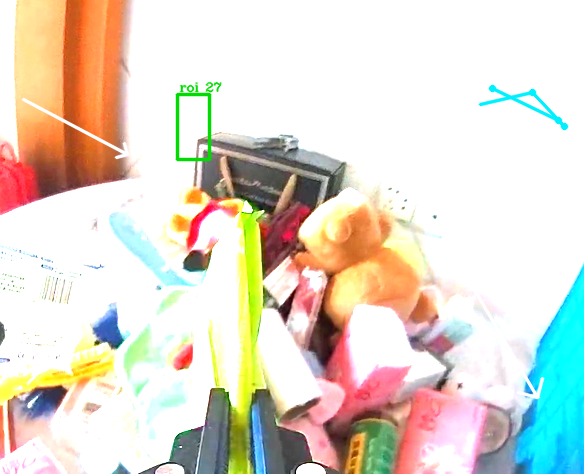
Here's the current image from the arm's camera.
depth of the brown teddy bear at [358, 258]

roughly 40.6 centimetres

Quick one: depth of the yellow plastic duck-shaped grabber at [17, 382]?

roughly 26.9 centimetres

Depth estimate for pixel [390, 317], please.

roughly 37.0 centimetres

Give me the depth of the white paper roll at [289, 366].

roughly 29.6 centimetres

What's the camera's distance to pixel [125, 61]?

roughly 83.6 centimetres

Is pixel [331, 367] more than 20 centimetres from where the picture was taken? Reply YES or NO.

YES

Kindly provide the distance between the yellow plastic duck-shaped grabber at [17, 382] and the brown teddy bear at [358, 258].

roughly 38.2 centimetres

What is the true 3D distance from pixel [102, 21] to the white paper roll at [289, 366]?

roughly 86.9 centimetres

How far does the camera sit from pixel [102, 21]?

roughly 70.1 centimetres

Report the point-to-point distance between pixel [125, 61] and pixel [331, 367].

roughly 89.5 centimetres

